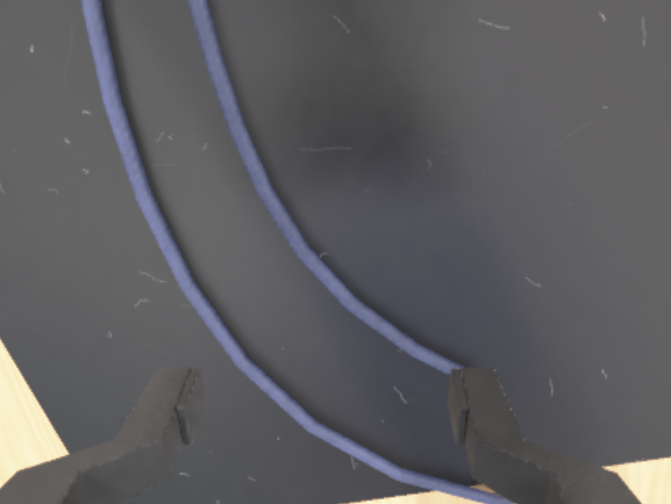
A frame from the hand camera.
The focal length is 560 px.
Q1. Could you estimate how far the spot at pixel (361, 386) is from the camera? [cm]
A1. 28.3 cm.

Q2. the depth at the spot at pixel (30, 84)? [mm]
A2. 224 mm.

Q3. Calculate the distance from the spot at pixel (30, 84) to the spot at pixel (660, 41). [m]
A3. 0.243 m.

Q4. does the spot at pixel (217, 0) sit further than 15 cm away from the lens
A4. Yes.

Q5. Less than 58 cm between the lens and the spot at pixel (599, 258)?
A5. Yes.

